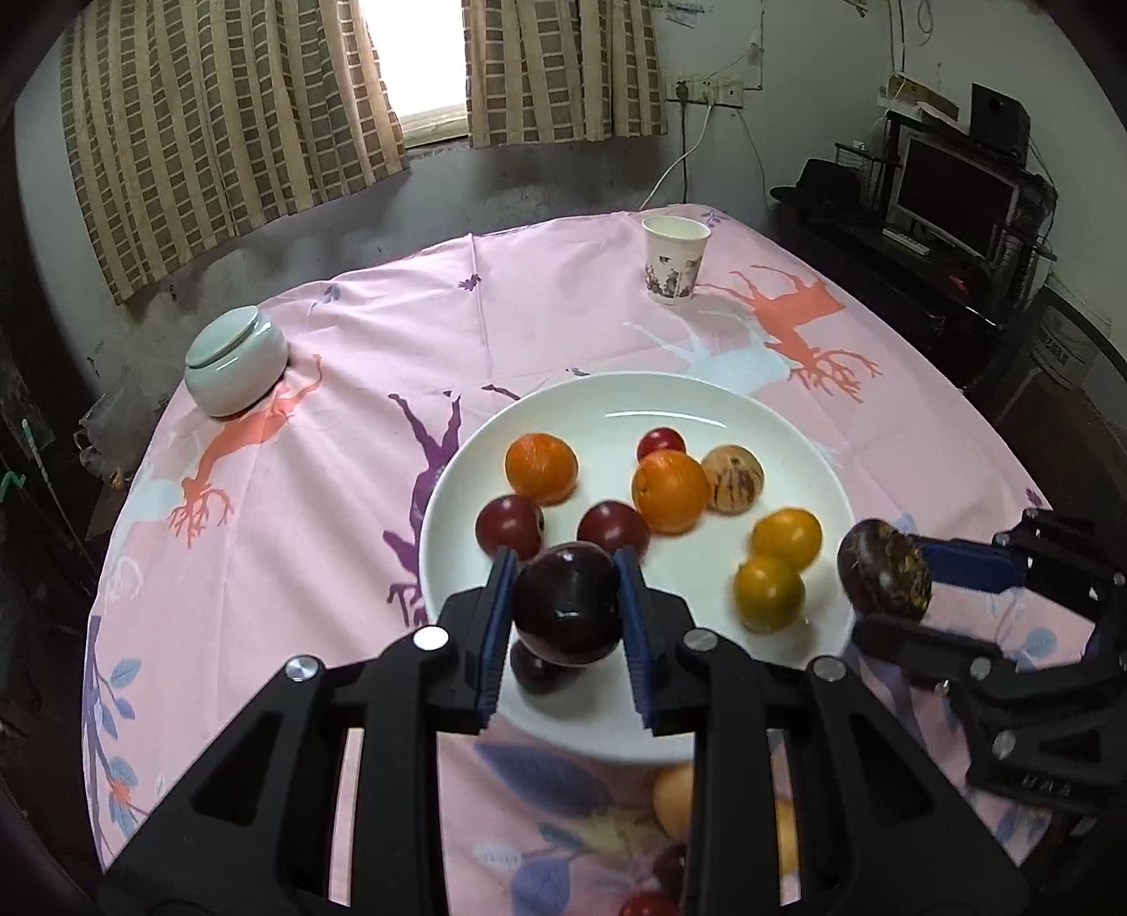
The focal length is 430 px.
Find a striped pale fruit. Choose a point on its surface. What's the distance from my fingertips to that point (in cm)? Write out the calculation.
Where the fingertips would meet: pixel (562, 560), depth ≈ 13.1 cm
Striped pale fruit: pixel (733, 478), depth ≈ 23.7 cm
Ahead = object depth − fingertip depth = 23.7 − 13.1 = 10.6 cm
Right of the fingertips ≈ 9.9 cm
Down from the fingertips ≈ -1.7 cm
Straight-line distance = √(ahead² + right² + down²) = √(10.6² + 9.9² + (-1.7)²) = 14.6 cm
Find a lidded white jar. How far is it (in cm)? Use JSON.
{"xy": [237, 360], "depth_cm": 35.5}
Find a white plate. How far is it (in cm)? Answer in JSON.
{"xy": [620, 409], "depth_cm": 31.1}
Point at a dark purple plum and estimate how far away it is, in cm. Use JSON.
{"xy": [568, 615], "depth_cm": 9.9}
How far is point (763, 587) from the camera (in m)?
0.190
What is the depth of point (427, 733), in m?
0.056
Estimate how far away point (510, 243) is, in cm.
56.6
